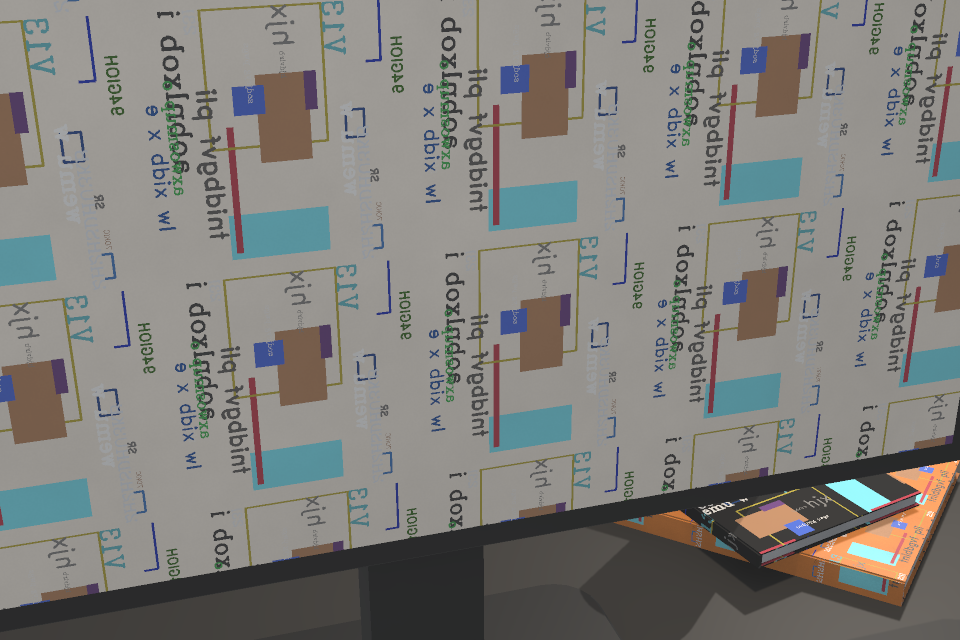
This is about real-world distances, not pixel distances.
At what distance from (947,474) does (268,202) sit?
1.682 feet

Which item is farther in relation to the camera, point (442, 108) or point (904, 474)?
point (904, 474)

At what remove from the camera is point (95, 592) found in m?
0.539

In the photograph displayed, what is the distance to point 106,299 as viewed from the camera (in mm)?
491

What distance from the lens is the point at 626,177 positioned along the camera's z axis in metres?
0.536

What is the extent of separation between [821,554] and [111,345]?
429 millimetres

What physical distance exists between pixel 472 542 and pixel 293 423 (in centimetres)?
10.7

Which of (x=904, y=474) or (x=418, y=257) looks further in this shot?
(x=904, y=474)

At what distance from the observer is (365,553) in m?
0.572

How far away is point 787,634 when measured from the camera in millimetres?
694

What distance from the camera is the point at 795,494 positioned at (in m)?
0.775

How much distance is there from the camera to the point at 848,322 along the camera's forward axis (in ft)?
1.969

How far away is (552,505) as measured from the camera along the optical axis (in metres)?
0.591

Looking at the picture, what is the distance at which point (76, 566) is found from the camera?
532 millimetres

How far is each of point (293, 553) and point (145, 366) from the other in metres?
0.111

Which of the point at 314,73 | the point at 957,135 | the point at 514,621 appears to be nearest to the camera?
the point at 314,73

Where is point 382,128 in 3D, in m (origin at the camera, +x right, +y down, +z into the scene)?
(-0.038, -0.074, 0.497)

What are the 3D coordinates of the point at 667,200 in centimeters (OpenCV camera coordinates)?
(7.9, -5.1, 54.6)

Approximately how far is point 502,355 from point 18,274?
0.198m

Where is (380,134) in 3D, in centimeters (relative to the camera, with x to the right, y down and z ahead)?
(-3.8, -7.2, 49.8)

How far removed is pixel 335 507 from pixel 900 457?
28.6cm

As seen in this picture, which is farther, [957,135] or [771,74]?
[957,135]

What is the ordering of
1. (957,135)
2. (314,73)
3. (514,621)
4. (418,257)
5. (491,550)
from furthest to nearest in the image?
(491,550), (514,621), (957,135), (418,257), (314,73)
